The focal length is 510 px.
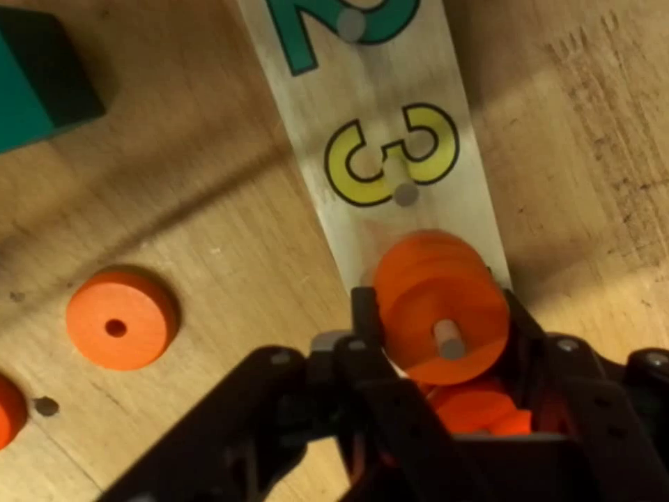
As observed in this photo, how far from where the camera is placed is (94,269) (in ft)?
0.60

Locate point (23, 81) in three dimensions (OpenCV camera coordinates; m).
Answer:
(-0.077, -0.042, 0.128)

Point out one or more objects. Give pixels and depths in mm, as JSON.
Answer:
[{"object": "wooden board", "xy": [311, 132], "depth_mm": 160}, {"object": "peg", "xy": [450, 341], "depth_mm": 136}, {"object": "round orange block", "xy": [433, 297], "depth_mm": 143}]

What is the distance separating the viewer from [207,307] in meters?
0.19

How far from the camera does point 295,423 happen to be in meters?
0.12

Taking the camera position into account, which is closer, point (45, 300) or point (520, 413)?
point (520, 413)

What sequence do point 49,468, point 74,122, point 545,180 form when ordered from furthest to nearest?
1. point 49,468
2. point 545,180
3. point 74,122

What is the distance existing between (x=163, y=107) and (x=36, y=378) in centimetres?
11.9

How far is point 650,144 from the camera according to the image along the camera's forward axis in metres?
0.16

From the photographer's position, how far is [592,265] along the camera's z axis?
0.18m

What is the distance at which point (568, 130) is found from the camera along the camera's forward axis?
163 millimetres

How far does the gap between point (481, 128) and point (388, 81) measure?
0.112 feet

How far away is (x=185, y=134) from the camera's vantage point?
0.540 feet

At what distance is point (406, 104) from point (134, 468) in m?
0.12

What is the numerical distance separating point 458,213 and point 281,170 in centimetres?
6.0

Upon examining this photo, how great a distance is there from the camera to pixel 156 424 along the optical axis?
207 mm

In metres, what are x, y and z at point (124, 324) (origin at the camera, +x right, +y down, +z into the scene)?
(-0.075, 0.026, 0.184)

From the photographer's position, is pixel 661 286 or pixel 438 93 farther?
pixel 661 286
